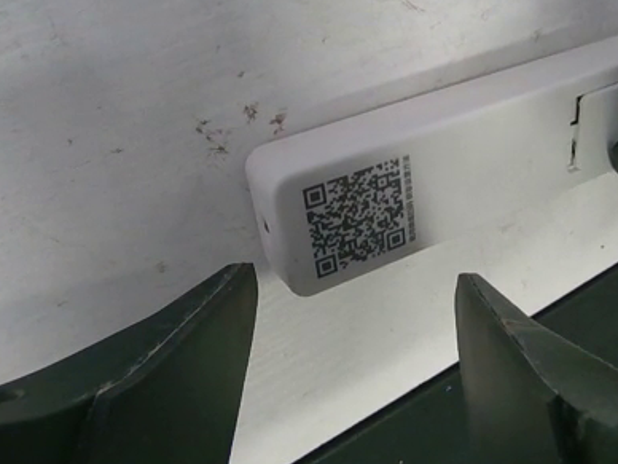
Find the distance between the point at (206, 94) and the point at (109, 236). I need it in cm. 4.0 cm
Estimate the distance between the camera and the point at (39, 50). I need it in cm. 12.8 cm
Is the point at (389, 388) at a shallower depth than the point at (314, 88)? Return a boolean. false
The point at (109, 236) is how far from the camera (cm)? 15.1 cm
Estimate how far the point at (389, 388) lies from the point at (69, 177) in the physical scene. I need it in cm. 12.8 cm
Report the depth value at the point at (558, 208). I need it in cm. 21.2 cm
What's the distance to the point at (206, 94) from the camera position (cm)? 14.5 cm
